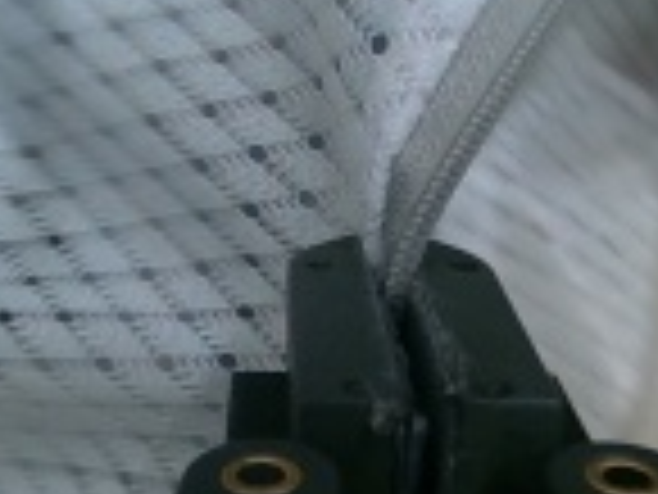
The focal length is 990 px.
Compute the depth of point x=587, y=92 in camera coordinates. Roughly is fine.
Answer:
Roughly 8in
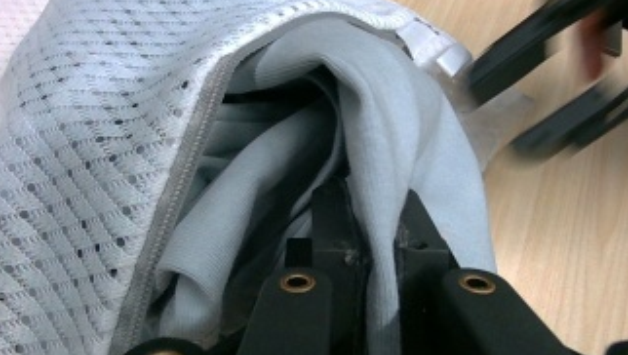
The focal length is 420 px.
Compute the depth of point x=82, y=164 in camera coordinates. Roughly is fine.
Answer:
Roughly 4in
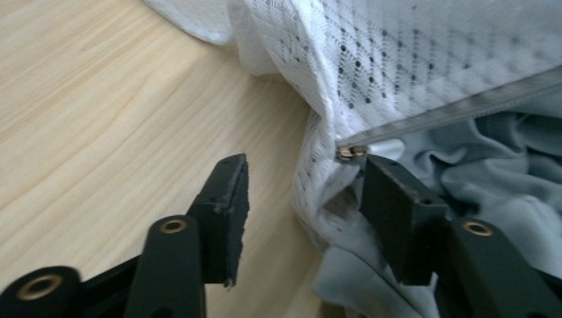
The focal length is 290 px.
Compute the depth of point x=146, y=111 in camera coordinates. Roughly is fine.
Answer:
Roughly 7in
